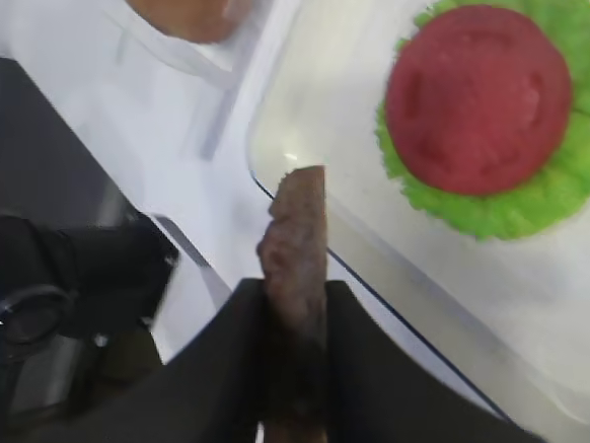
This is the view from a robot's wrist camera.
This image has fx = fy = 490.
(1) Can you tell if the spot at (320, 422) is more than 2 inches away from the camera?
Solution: yes
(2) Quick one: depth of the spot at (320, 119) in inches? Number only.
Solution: 12.4
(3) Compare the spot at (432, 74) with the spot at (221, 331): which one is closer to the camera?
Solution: spot at (221, 331)
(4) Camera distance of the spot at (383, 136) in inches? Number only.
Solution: 10.0
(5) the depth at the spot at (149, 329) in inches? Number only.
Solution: 19.7
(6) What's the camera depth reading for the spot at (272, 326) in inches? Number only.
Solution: 4.3
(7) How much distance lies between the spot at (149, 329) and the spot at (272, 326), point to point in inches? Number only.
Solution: 16.7
